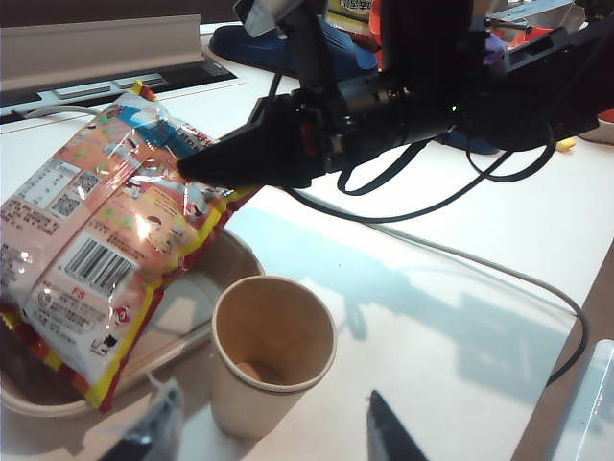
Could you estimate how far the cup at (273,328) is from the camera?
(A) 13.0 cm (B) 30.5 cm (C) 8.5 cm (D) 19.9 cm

B

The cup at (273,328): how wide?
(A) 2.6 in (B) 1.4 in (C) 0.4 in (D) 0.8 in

A

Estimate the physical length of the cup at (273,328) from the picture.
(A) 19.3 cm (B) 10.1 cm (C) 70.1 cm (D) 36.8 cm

B

